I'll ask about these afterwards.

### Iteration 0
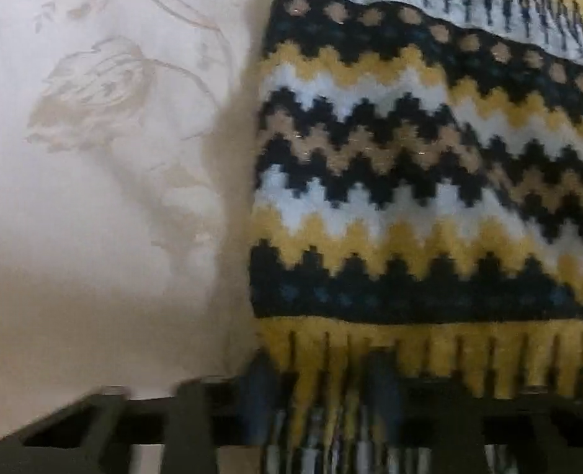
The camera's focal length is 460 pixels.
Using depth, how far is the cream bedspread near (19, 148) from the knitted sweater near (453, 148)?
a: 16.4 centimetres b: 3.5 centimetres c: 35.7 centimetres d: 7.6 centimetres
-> a
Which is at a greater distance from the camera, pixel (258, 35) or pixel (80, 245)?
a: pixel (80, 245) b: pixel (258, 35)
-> b
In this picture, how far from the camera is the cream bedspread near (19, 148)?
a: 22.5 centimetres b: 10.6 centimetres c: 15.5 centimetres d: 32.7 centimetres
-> c

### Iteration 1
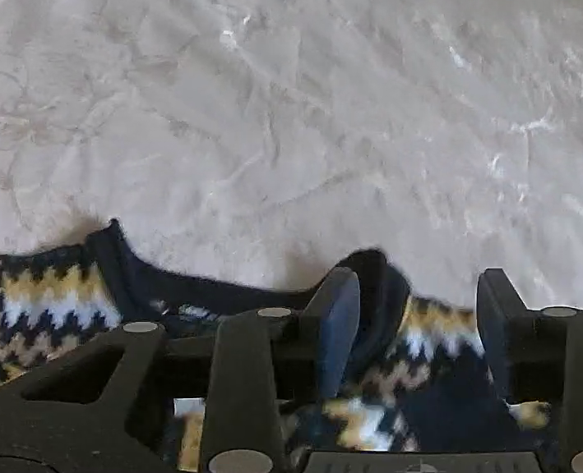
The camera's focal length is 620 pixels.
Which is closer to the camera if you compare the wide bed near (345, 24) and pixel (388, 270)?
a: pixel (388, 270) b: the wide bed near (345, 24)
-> a
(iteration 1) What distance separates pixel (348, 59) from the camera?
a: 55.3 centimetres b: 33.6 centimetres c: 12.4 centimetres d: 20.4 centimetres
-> a
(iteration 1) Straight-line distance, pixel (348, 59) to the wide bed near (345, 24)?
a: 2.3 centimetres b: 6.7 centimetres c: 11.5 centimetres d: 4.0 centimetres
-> b
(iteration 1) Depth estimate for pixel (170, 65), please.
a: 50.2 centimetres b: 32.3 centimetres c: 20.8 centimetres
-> a
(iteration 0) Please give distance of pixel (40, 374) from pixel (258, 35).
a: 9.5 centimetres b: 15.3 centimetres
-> b
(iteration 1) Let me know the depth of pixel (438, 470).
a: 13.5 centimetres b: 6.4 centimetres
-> b
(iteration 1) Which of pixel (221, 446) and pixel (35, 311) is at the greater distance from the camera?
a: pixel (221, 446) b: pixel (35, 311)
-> b
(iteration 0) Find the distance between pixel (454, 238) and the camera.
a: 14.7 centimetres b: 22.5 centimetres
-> a
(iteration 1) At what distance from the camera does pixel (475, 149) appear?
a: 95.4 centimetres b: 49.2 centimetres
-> b
